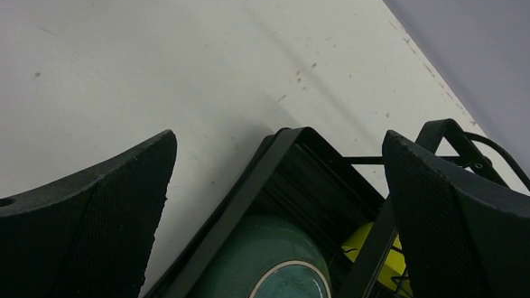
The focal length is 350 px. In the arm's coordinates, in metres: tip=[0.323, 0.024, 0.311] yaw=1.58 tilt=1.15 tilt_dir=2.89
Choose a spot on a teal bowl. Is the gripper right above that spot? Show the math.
Teal bowl: at (267, 268)
Where the gripper would land: (153, 171)
Error right in the image ≈ 0.086 m
Error up in the image ≈ -0.087 m
Image right, in the arm's axes = (cos(yaw), sin(yaw)) = (cos(1.58), sin(1.58)) = (-0.009, 1.000)
Image up, in the arm's axes = (-sin(yaw), cos(yaw)) = (-1.000, -0.009)
Move = error right · image right + error up · image up = 0.086 · (-0.009, 1.000) + (-0.087) · (-1.000, -0.009) = (0.086, 0.087) m
New position = tip + move = (0.323, 0.024) + (0.086, 0.087) = (0.409, 0.111) m
Distance to move = √(0.086² + 0.087²) = 0.122 m
Lined up (within 0.02 m)? 0.122 ≥ 0.02, so no
